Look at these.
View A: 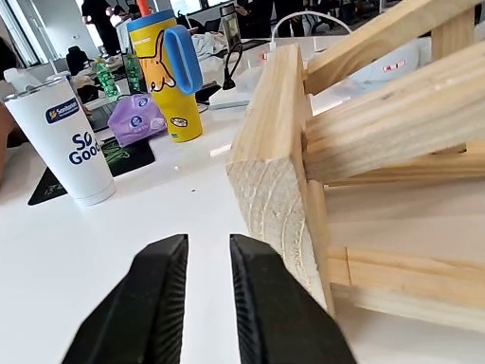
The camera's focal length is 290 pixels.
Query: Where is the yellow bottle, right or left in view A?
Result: left
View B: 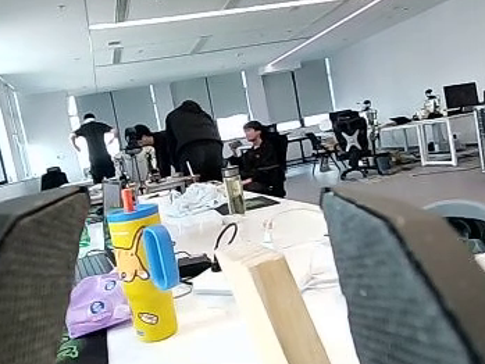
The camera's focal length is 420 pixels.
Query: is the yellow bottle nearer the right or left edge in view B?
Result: left
